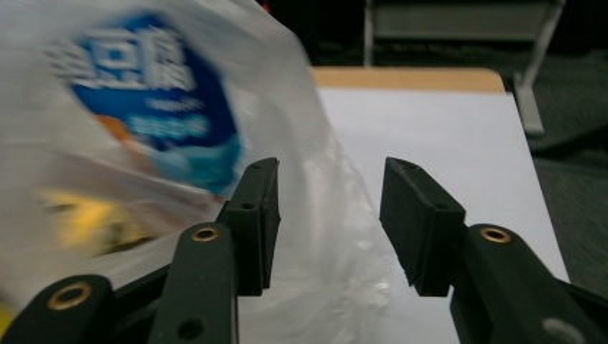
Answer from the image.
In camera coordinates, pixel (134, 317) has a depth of 0.062 meters.
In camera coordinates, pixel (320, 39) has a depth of 1.583 meters.
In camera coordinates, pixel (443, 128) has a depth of 0.325 meters.
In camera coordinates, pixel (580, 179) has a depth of 1.059 meters.
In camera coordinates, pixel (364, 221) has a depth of 0.241 meters.
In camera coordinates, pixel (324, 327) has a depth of 0.193 meters.
